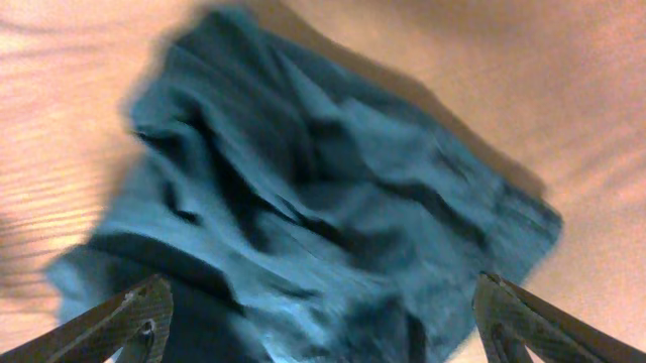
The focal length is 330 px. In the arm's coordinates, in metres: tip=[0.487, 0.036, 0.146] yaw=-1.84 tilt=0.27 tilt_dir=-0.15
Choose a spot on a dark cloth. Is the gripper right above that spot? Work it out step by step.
Dark cloth: at (319, 218)
Spot straight below the gripper: (328, 195)
Offset right in the picture ~ -0.006 m
Offset up in the picture ~ -0.016 m
Picture right, in the arm's axes = (cos(yaw), sin(yaw)) = (cos(-1.84), sin(-1.84)) = (-0.266, -0.964)
Picture up, in the arm's axes = (-sin(yaw), cos(yaw)) = (0.964, -0.266)
Move = offset right * picture right + offset up * picture up = -0.006 * (-0.266, -0.964) + (-0.016) * (0.964, -0.266) = (-0.014, 0.010) m
New position = tip + move = (0.487, 0.036) + (-0.014, 0.010) = (0.473, 0.046) m
Length of the move = sqrt((-0.014)**2 + 0.010**2) = 0.017 m
Lined up (within 0.02 m)? 0.017 < 0.02, so yes
